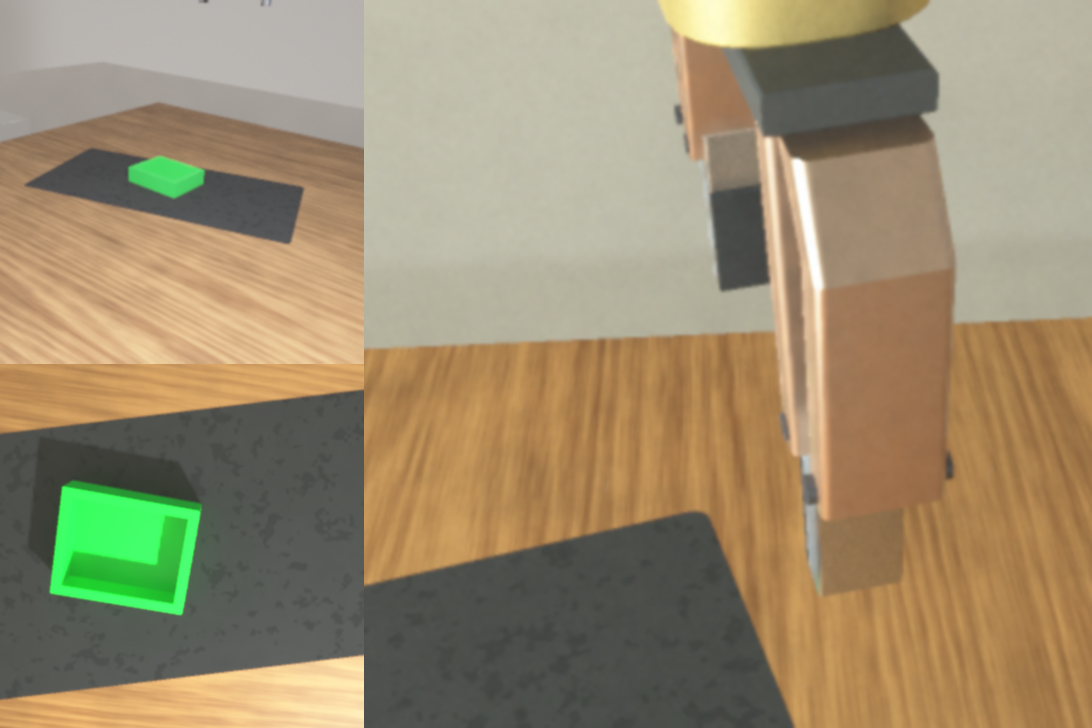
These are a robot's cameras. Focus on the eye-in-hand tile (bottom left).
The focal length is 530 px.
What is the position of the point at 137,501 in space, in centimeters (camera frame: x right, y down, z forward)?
(-3.1, -3.1, 37.5)

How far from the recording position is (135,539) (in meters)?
0.405

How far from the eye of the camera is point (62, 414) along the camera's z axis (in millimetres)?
386

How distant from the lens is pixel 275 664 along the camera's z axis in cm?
43.0

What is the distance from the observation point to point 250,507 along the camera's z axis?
39.4 centimetres

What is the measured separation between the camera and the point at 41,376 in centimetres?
37.9

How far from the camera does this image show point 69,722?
460 mm

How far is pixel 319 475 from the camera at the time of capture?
0.383 metres

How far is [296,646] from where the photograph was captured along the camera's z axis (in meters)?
0.424

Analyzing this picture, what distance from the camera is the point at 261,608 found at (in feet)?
1.367
